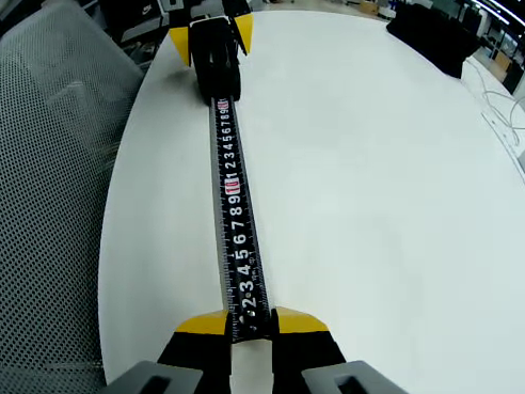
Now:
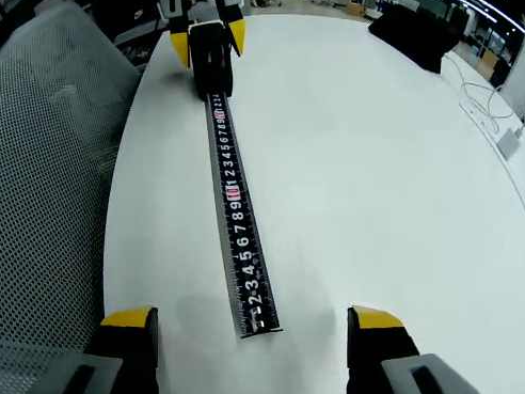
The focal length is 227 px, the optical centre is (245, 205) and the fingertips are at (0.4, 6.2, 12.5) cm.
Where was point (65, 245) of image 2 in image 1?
[61, 251]
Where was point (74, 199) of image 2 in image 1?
[71, 202]
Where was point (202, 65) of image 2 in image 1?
[203, 64]
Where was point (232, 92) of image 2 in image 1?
[240, 94]
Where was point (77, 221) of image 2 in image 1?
[74, 225]
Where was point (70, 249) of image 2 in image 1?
[66, 256]
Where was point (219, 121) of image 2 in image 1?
[222, 111]
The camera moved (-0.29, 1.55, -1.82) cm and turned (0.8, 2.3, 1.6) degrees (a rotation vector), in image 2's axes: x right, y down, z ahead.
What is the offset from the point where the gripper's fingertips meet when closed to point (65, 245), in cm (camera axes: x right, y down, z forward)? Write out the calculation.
Match in image 1: (61, 251)
Lens distortion: too large to triangulate
Depth by eye ≈ 15.2 cm
Right of the camera ≈ -15.9 cm
Down from the camera ≈ 3.5 cm
From the fingertips = (right, down, depth) - fingertips = (-15.9, 3.5, 15.2) - (0.4, 6.2, 12.5) = (-16.3, -2.7, 2.7) cm
Would closing now pinch that exact spot? no
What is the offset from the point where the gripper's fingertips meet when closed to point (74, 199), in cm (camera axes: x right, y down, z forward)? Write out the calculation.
Match in image 1: (71, 202)
Lens distortion: too large to triangulate
Depth by eye ≈ 17.4 cm
Right of the camera ≈ -16.5 cm
Down from the camera ≈ -0.6 cm
From the fingertips = (right, down, depth) - fingertips = (-16.5, -0.6, 17.4) - (0.4, 6.2, 12.5) = (-16.9, -6.8, 4.9) cm
Would closing now pinch that exact spot? no
